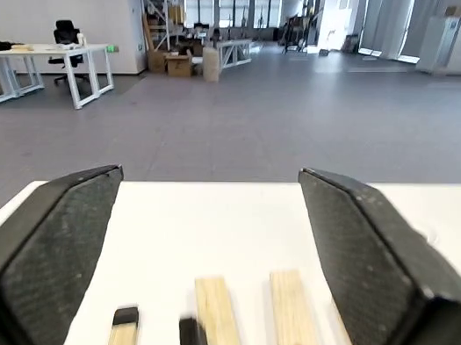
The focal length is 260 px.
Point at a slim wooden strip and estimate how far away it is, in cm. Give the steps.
Pixel: (215, 316)
Opposite edges: (201, 322), (232, 315)
Size in pixels = √((232 − 201)² + (322 − 315)²) = 32 px
Actual size ≈ 3.4 cm
Depth = focal length × actual size / size in pixels = 260 × 3.4 / 32 = 27.6 cm
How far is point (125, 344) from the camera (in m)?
0.261
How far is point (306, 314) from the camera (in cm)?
27.3
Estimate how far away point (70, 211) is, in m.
0.067
